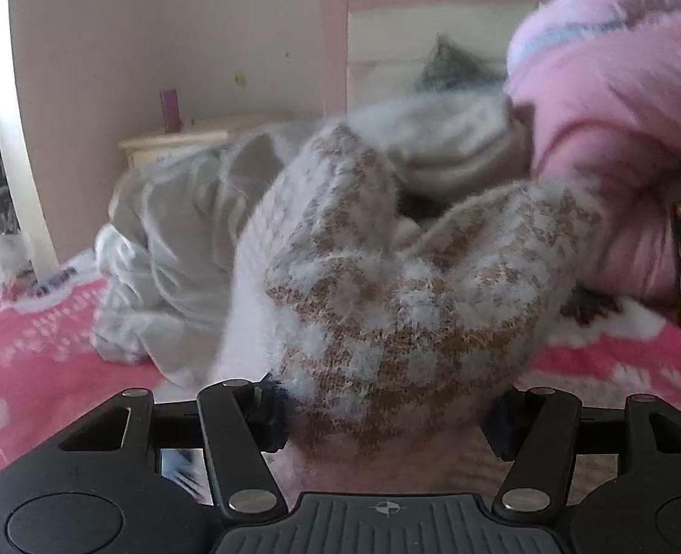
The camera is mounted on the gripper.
From where the picture was taken, the spot at column 363, row 95 is about 1.40m away.
The Euclidean distance from the spot at column 365, row 31 to the spot at column 640, row 169 measures 1.17m.
The spot at column 490, row 7 sits 1.11m from the camera.
Relative to the spot at column 365, row 31, the spot at column 216, row 58 is further back by 0.27m.
The spot at column 640, row 169 is at a depth of 0.40m.
The range from the camera to the spot at column 554, row 66 is 0.48m.
The scene depth at the spot at column 148, row 84 is 1.61m.
